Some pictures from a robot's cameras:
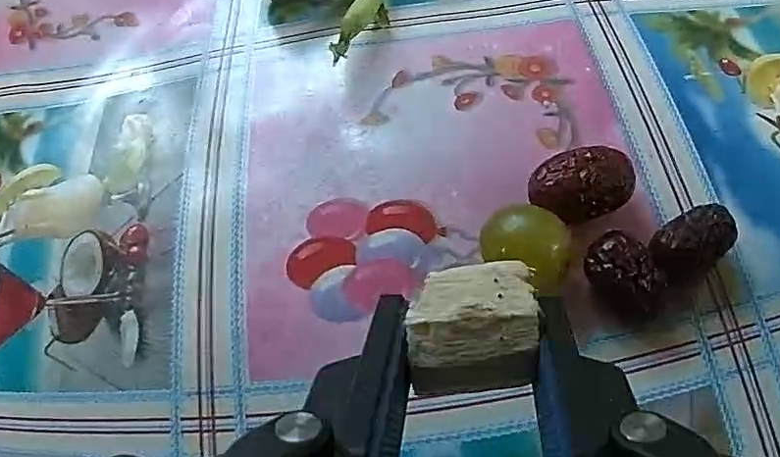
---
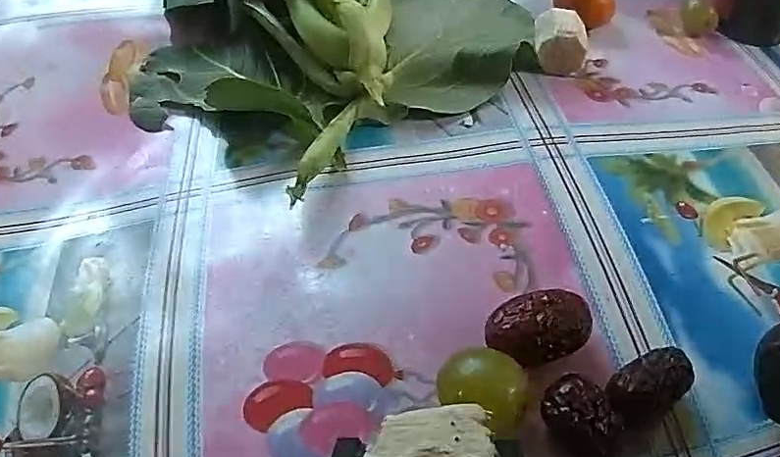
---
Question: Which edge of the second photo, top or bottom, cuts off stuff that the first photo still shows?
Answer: Bottom

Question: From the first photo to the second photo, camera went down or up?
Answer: Up

